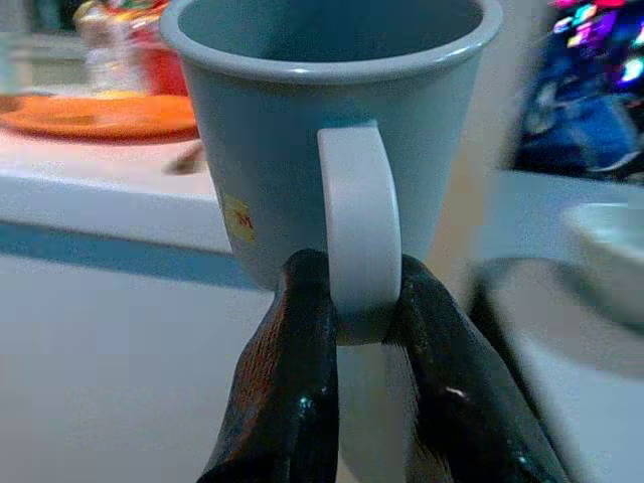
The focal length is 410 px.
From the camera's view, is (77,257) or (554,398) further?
(77,257)

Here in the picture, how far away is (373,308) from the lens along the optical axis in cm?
7.5

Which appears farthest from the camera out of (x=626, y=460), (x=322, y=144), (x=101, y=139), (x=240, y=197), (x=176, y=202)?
(x=101, y=139)

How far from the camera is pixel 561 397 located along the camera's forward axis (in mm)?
235

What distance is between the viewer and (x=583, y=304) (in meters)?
0.328

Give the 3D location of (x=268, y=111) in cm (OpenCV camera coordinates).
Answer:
(-1.2, -2.7, 8.9)

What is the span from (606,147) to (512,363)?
2.682 ft

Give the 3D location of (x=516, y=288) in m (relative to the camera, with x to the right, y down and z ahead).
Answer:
(0.167, 0.045, 0.349)

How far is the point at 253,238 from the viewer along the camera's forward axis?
12.5cm

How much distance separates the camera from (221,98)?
0.094 metres

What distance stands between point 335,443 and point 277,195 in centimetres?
6.2

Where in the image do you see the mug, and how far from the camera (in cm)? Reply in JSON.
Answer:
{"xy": [332, 120], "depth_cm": 8.7}

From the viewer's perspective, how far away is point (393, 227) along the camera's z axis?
73 mm

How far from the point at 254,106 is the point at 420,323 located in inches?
2.27

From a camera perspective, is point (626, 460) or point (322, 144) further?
point (626, 460)

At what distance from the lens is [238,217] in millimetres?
123

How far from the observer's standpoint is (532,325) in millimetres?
300

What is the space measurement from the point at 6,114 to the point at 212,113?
0.428 m
